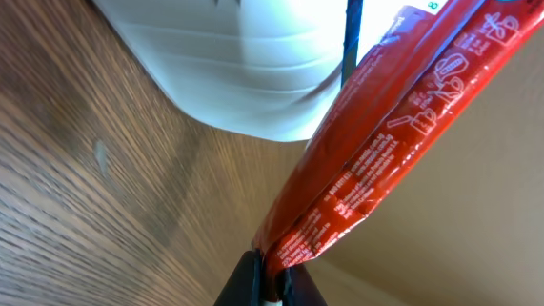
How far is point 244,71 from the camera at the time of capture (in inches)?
3.11

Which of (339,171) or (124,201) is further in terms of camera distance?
(124,201)

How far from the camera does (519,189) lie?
0.309m

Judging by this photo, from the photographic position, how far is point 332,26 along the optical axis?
70mm

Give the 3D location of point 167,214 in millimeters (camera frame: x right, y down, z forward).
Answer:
(-53, 31, 156)

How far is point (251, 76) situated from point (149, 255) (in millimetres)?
120

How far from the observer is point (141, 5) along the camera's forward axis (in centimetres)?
7.0

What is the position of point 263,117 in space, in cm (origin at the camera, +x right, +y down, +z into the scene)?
(-0.3, -1.1, 9.7)

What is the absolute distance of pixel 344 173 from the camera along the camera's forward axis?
7.1 cm

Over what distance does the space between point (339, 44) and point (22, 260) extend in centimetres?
11.3

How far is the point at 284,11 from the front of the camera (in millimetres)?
60

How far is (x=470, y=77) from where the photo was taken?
61 mm

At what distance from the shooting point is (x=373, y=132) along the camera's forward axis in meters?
0.069

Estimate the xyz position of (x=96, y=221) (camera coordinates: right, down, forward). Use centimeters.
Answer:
(-6.6, 2.6, 11.6)

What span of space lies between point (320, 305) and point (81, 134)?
0.085 meters

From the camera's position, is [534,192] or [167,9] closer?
[167,9]

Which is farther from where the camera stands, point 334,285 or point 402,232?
point 334,285

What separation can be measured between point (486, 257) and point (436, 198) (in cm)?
13.7

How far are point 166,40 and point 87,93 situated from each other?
0.033 meters

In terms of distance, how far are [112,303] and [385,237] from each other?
0.476 m

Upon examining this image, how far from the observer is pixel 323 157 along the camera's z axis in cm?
7.3

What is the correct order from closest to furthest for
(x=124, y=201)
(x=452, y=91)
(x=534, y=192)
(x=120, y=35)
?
1. (x=452, y=91)
2. (x=120, y=35)
3. (x=124, y=201)
4. (x=534, y=192)

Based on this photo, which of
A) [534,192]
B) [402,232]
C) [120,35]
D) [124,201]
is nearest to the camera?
[120,35]
